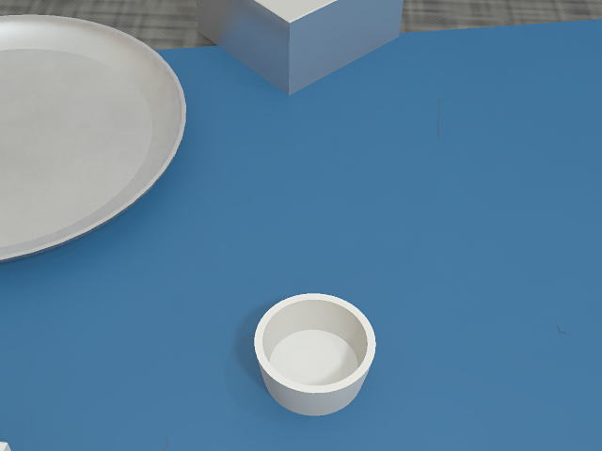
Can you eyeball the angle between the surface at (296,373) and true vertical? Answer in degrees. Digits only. 90
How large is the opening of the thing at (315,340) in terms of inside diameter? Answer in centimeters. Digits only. 3.1
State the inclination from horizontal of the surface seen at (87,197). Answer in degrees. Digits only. 0
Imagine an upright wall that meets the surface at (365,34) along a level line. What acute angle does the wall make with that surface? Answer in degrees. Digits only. 0
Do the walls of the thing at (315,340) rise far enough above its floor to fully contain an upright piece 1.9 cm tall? No
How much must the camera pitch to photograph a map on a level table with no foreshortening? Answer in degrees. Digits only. 44
